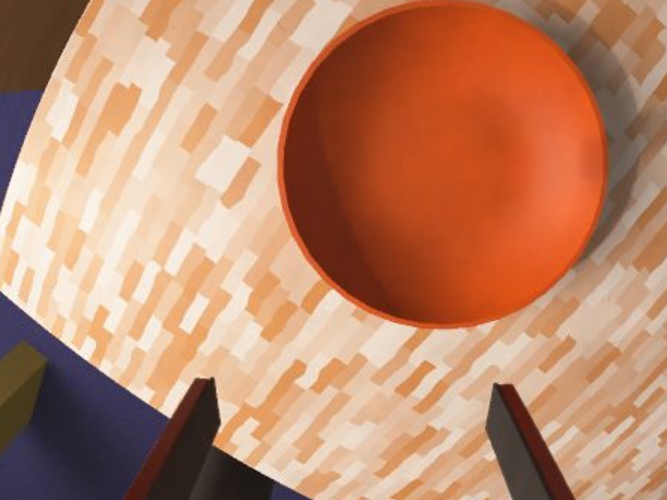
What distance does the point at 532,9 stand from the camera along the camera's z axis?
0.202 metres

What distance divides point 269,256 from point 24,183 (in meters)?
0.174

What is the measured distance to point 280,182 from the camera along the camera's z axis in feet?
0.687

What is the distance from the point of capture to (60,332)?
0.945ft

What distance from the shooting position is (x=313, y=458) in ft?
0.993

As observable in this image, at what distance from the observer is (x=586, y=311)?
25.1 cm

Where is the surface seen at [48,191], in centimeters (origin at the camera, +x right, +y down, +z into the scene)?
(-18.1, -4.0, 25.5)

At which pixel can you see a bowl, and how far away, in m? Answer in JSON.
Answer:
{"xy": [442, 164], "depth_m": 0.229}

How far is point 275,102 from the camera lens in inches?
9.04

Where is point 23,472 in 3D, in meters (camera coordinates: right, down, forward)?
(-1.440, 0.981, 1.608)

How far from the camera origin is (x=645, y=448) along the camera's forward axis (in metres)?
0.282

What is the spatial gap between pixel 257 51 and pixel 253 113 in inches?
1.29

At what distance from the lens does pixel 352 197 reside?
0.235m
